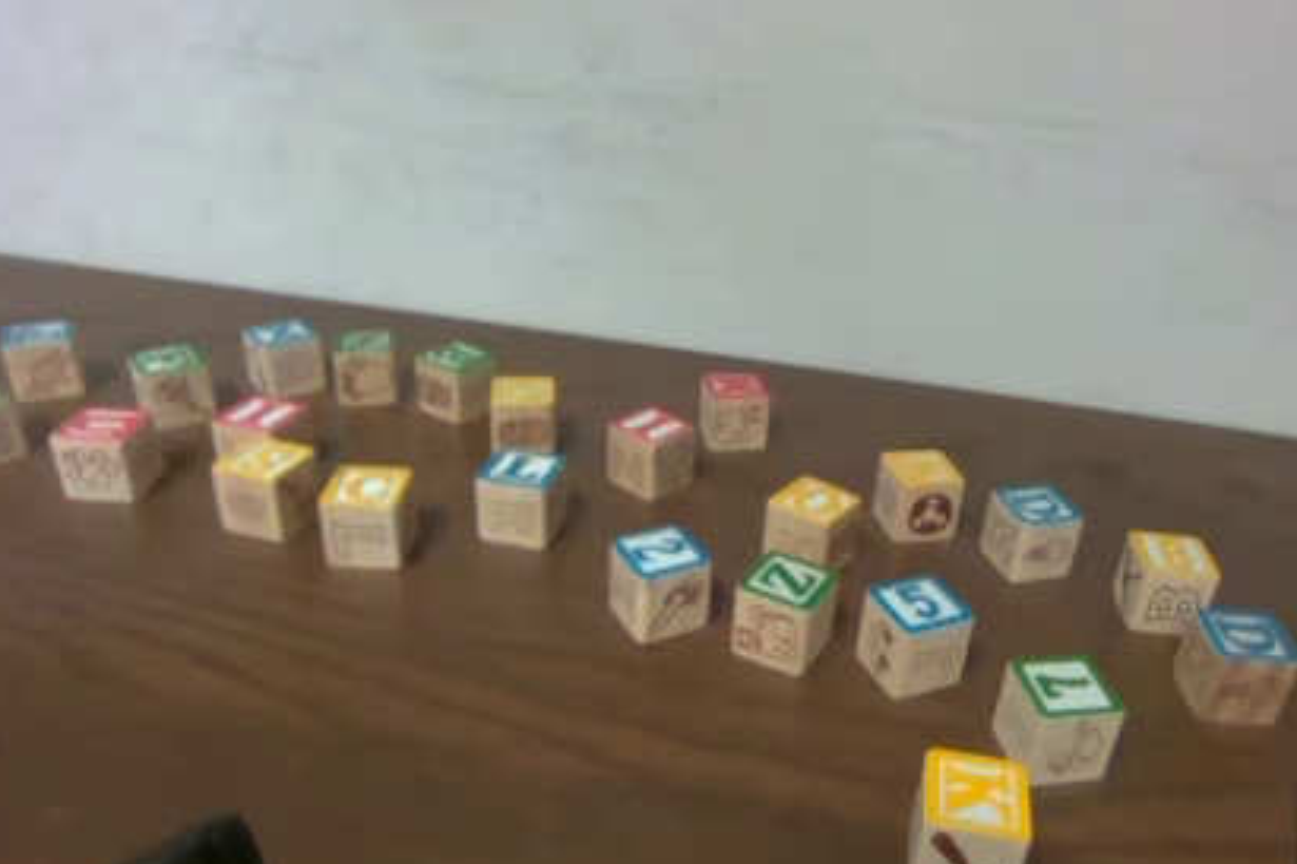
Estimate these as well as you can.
After a 90-degree clockwise rotation of the image, is the yellow block at (520, 390) positioned above or below the plain yellow-faced cube at (1165, 580)?
Answer:
Above
If a spotlight sweeping sideways lit the yellow block at (520, 390) first and then the plain yellow-faced cube at (1165, 580), which way was it moving, right or left?
Answer:
Right
